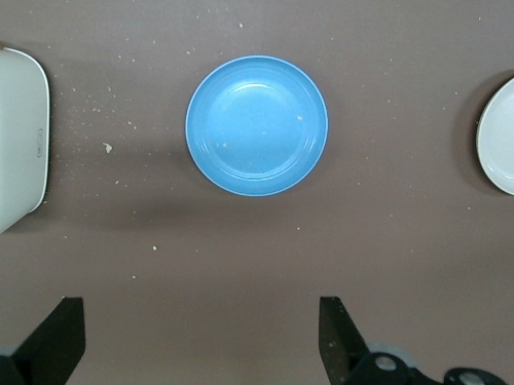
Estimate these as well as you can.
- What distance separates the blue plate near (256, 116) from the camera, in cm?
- 56.9 cm.
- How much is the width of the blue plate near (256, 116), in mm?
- 197 mm.
